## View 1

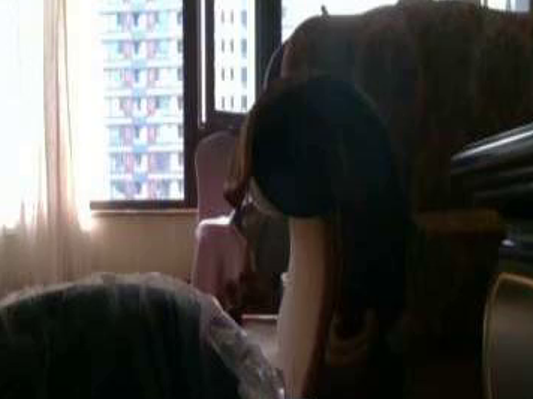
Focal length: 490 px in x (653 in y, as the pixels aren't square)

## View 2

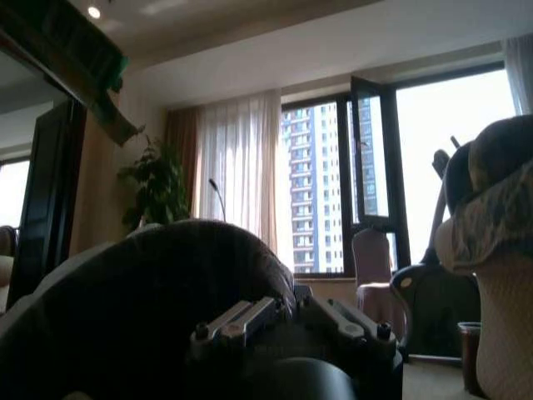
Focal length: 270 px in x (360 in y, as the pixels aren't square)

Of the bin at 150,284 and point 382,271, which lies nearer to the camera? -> bin at 150,284
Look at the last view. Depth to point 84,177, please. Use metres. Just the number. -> 3.03
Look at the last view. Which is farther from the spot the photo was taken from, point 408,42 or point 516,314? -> point 408,42
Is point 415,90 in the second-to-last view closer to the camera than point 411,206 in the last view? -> yes
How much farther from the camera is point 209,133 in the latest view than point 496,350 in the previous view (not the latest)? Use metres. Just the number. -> 3.36
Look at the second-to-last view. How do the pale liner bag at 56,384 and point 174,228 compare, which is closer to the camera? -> pale liner bag at 56,384
